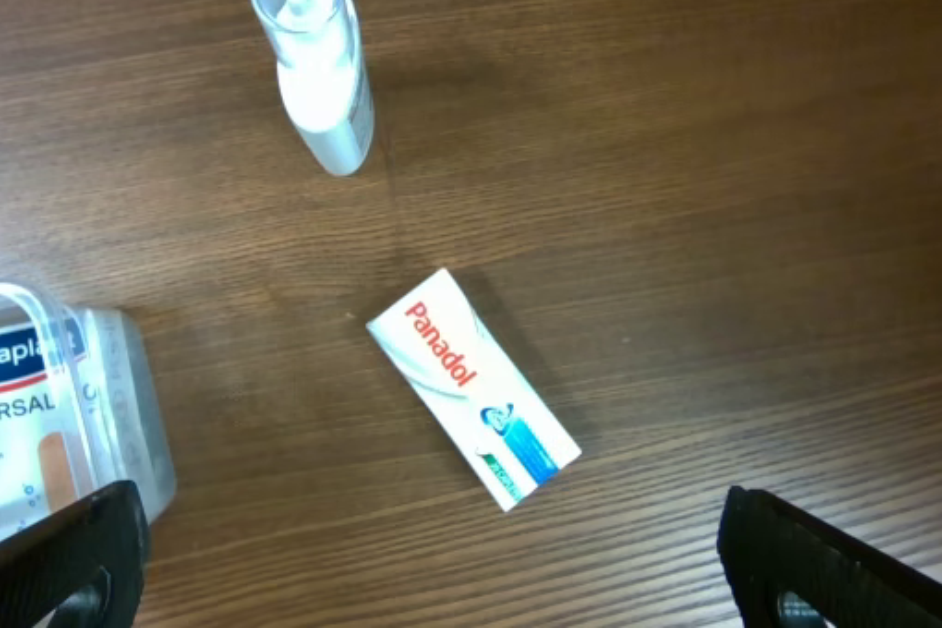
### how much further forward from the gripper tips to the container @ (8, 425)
~14.6 cm

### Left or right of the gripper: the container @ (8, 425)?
Left

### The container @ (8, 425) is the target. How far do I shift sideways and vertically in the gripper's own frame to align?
Left by 20.0 cm; down by 9.5 cm

